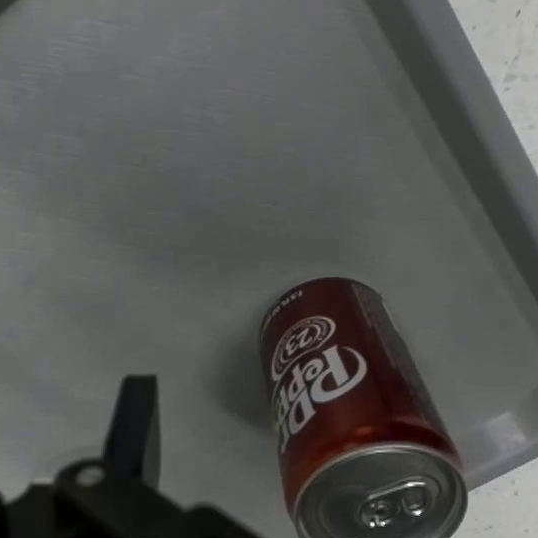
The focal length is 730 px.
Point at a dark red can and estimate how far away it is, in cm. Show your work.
Position in the image: (361, 398)
Edges: (276, 432), (433, 406)
Size in pixels = sqrt((433 - 276)^2 + (432 - 406)^2) = 159 px
Physical size ≈ 5.3 cm
Depth = focal length * physical size / size in pixels = 730 * 5.3 / 159 = 24.3 cm
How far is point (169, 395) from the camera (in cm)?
33.1
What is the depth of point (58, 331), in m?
0.311
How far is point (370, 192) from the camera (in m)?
0.283
